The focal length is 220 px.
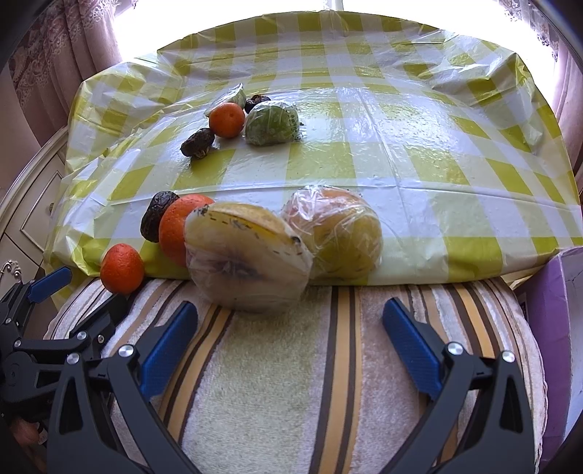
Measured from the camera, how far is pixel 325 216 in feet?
0.359

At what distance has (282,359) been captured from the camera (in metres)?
0.085

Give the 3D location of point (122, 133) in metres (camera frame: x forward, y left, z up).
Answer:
(0.340, 0.359, 0.227)

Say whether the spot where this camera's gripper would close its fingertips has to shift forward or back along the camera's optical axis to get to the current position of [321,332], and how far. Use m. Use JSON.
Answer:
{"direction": "back", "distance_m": 0.033}

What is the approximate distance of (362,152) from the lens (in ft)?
0.607

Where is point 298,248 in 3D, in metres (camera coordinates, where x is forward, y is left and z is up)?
(0.088, -0.003, -0.003)

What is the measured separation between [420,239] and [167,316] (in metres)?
0.164

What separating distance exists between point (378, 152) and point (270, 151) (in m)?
0.101

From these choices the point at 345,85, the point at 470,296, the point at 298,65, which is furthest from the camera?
the point at 298,65

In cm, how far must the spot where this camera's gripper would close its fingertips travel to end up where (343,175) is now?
10.5

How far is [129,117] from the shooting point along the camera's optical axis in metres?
0.337

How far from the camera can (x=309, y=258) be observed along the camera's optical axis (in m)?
0.093

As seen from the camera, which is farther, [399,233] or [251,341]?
[399,233]

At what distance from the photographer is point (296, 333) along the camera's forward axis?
0.097 m

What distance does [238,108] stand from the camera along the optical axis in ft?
0.690

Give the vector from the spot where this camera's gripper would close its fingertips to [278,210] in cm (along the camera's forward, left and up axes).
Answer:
(2.8, 1.0, 5.8)

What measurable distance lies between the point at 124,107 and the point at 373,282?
1.797 ft

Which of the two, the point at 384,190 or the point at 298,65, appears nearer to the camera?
the point at 384,190

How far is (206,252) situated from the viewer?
0.315 feet

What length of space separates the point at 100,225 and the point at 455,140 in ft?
1.370

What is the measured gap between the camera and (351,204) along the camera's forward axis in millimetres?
113

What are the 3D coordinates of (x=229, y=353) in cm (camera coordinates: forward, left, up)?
(8.8, 2.7, -5.0)

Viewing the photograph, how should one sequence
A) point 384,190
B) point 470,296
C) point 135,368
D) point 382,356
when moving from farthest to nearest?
point 384,190 → point 470,296 → point 382,356 → point 135,368

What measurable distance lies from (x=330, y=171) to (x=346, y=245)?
0.090m

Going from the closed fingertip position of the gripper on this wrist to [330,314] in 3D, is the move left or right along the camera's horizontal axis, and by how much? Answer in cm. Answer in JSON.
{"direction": "right", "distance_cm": 1.9}

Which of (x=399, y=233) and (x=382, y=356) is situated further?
(x=399, y=233)

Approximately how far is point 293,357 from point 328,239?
0.184 ft
